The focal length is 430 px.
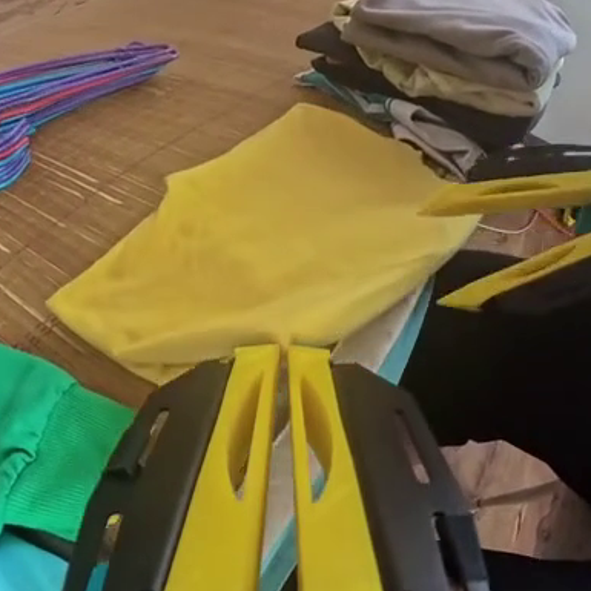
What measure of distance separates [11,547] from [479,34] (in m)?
0.549

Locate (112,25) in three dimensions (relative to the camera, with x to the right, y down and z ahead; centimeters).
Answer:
(-36.6, -56.1, 75.5)

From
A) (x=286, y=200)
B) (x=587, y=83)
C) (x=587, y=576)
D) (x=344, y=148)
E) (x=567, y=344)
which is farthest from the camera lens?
(x=587, y=83)

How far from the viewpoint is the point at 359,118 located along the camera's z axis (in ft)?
1.789

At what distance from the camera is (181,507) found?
0.071m

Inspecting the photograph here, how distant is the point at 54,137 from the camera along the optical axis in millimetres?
469

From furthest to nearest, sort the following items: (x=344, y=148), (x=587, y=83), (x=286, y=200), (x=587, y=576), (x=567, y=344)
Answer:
(x=587, y=83), (x=344, y=148), (x=286, y=200), (x=567, y=344), (x=587, y=576)

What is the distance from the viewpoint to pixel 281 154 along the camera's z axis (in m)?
0.432

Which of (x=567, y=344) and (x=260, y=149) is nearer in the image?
(x=567, y=344)

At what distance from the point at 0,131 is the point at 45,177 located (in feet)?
0.307

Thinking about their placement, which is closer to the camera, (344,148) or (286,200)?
(286,200)

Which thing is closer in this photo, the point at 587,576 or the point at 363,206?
the point at 587,576

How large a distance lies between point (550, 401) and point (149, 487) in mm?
351

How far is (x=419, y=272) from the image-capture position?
0.333 metres

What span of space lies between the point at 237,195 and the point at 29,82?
1.277 feet

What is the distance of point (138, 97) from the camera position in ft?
1.781

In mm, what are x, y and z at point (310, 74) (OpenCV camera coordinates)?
(23, -320, 588)

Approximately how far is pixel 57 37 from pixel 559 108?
1645 millimetres

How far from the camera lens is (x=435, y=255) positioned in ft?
1.140

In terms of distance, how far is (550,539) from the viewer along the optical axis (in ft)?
1.252

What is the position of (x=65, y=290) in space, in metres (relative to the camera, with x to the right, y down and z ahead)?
(-0.173, -0.007, 0.300)

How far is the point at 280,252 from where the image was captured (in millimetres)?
346

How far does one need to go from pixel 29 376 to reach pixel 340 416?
0.811 feet
